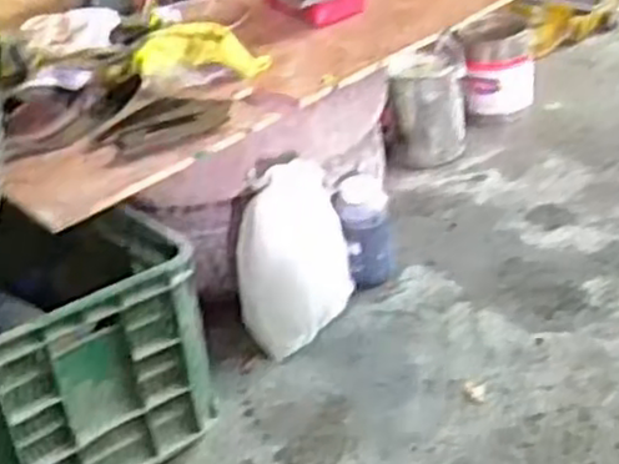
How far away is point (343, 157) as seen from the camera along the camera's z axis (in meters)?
1.500

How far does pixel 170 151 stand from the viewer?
116.6 cm

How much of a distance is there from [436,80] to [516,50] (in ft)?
0.835

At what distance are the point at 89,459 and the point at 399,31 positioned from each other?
33.47 inches

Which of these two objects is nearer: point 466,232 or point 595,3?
point 466,232

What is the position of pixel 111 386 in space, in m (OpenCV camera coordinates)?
(-0.259, 0.202, 1.112)

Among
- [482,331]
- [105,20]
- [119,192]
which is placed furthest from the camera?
[105,20]

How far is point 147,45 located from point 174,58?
52mm

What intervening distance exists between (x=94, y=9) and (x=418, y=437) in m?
1.012

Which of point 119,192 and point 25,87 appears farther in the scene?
point 25,87

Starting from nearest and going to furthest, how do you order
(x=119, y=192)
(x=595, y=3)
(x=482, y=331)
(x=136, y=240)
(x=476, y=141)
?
(x=119, y=192), (x=136, y=240), (x=482, y=331), (x=476, y=141), (x=595, y=3)

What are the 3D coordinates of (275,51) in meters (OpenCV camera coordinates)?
(-0.057, -0.302, 1.423)

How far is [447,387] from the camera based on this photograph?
1299mm

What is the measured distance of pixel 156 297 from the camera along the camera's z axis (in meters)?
1.108

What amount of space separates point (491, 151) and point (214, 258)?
760 millimetres

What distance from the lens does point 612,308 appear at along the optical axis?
54.60 inches

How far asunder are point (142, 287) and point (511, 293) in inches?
26.61

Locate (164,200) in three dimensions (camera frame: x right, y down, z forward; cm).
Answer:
(-23.8, -5.2, 139.0)

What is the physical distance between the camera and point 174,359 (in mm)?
1150

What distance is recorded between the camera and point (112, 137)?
4.049ft

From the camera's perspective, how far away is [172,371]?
115.8 cm

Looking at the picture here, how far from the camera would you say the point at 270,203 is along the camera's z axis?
1327 mm

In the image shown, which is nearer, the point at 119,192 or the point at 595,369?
the point at 119,192
